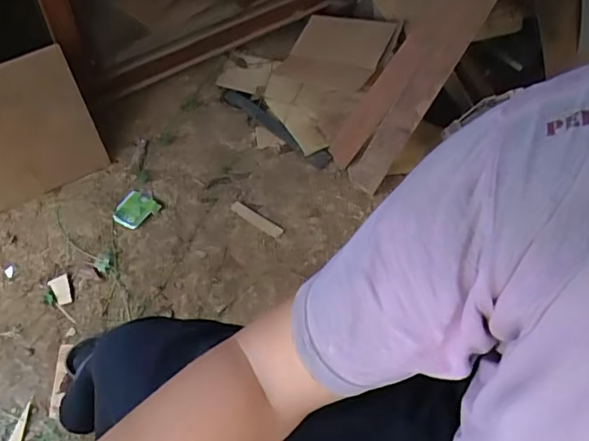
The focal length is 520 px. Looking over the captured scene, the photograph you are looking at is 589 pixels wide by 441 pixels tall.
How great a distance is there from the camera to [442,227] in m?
0.305

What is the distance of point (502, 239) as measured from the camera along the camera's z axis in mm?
276

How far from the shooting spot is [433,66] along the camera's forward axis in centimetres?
111.1

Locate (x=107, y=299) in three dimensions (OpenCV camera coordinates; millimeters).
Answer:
(-386, 165, 1047)

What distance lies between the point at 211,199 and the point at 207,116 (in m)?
0.215

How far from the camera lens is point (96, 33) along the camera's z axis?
103.9 centimetres

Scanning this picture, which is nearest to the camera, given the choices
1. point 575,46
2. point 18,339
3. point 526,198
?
point 526,198

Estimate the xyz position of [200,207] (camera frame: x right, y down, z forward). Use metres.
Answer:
(-0.216, -0.030, 1.172)

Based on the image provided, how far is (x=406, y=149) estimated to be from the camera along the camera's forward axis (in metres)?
1.270

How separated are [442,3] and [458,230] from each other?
0.994 m

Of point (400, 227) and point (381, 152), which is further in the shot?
point (381, 152)

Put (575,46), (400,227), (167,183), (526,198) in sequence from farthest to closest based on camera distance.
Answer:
(575,46)
(167,183)
(400,227)
(526,198)

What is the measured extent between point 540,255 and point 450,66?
37.74 inches

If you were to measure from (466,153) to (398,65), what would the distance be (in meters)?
0.928

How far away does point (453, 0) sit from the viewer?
1111mm

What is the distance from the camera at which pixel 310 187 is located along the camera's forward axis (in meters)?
1.281

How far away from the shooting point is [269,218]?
3.918ft

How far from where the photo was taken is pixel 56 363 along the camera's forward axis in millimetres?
992

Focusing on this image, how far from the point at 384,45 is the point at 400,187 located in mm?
1153

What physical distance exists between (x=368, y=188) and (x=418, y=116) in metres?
0.202

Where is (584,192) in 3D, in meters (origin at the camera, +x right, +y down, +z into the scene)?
(0.133, -0.013, 0.248)

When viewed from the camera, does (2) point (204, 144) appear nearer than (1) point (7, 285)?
No
